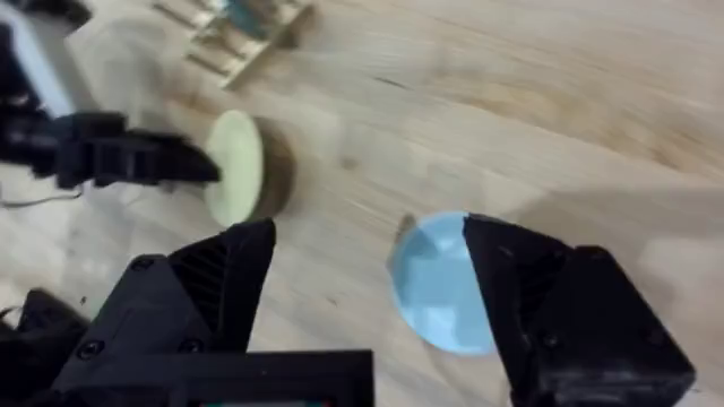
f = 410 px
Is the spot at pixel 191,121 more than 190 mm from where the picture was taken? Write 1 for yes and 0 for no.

1

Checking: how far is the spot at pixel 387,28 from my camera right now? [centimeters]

Depth: 38.3 cm.

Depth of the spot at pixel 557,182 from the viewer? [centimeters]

32.8 cm or so.

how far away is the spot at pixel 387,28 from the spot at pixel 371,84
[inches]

Close to 2.1 in.

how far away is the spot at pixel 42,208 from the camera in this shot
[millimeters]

That's 533 mm.

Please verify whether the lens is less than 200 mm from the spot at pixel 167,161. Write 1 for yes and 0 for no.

0

